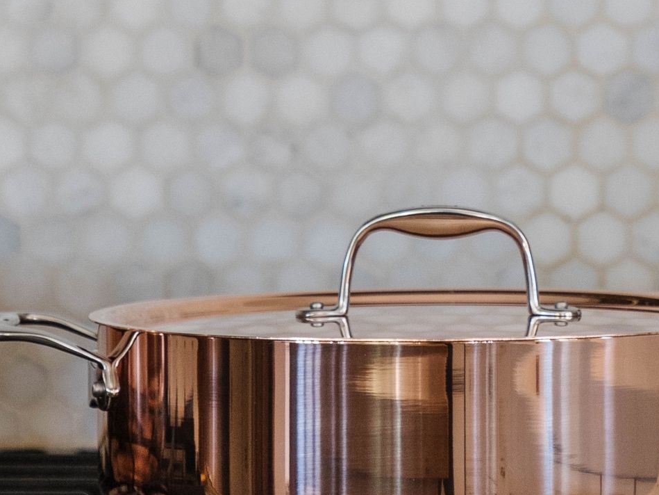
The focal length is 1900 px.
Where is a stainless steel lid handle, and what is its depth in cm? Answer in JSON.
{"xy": [439, 229], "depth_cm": 81.3}
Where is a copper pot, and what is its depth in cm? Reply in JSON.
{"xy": [435, 411], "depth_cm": 72.2}
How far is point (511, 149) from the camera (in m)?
1.04
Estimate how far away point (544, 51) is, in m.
1.04
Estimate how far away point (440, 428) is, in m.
0.72
